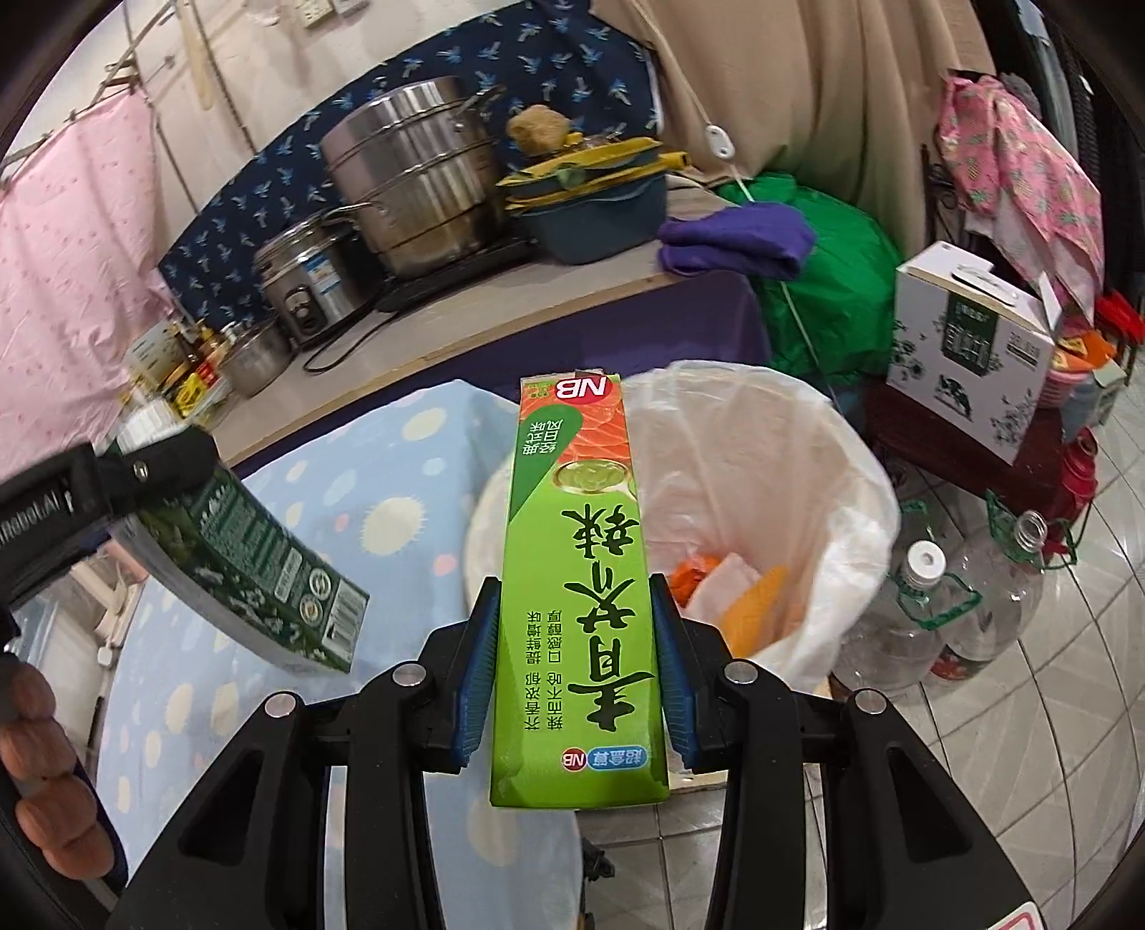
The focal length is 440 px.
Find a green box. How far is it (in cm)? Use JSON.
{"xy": [573, 601], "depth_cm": 10.8}
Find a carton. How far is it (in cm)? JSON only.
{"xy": [251, 573], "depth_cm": 12.3}
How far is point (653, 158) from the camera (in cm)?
45.2
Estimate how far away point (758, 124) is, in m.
0.58
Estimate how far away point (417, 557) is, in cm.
32.0
